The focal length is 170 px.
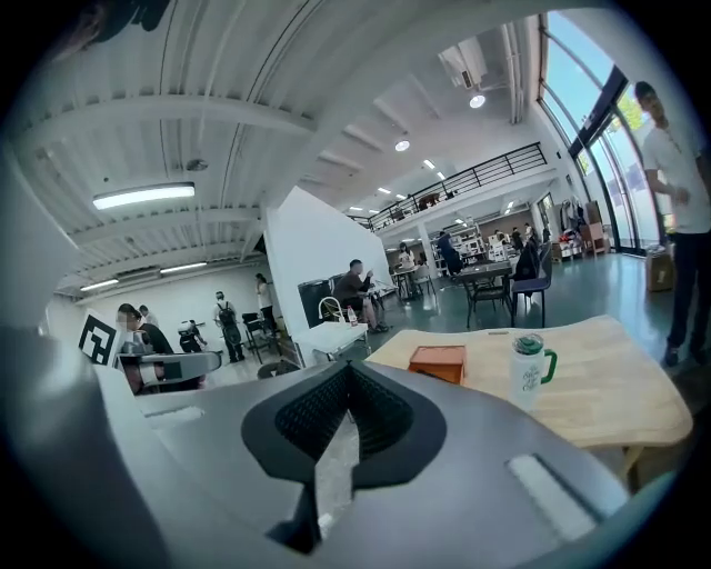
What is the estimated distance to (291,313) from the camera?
2.365m

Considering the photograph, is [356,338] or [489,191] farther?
[489,191]

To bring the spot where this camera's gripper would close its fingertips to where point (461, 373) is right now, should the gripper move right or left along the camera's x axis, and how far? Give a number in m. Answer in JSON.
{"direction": "right", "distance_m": 0.426}

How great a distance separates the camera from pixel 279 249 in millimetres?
2420

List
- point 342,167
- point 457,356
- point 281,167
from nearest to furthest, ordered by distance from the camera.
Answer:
point 457,356 < point 281,167 < point 342,167

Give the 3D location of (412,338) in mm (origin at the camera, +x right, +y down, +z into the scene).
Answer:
(403, 402, 1096)

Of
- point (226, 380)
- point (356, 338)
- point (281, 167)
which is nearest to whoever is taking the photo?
point (356, 338)

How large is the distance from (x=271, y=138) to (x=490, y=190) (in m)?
6.014

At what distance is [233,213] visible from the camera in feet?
7.821

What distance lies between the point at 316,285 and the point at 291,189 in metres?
1.605

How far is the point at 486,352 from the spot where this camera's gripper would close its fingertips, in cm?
89.5

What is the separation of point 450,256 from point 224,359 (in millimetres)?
7062

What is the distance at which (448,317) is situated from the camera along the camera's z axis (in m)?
2.309

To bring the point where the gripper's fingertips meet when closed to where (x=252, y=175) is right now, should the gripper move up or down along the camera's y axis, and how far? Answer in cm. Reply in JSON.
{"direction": "up", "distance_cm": 143.5}

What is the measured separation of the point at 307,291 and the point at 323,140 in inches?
87.07

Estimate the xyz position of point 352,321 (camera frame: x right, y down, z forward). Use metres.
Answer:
(-0.012, 0.373, 1.487)

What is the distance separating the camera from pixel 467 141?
4.149 metres

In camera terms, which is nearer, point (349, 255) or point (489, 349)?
point (489, 349)

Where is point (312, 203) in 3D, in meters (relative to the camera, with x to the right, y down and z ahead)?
(-0.970, -1.788, 3.720)

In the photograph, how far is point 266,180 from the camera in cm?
203.2

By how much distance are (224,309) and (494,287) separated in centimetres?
510.7

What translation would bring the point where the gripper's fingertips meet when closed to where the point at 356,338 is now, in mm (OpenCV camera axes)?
(24, 446, 1293)

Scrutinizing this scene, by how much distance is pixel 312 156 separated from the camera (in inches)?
60.71

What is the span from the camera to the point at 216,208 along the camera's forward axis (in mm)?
2188

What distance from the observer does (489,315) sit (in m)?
1.864

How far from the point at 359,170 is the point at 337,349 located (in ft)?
26.863

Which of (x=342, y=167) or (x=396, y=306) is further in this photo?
(x=342, y=167)
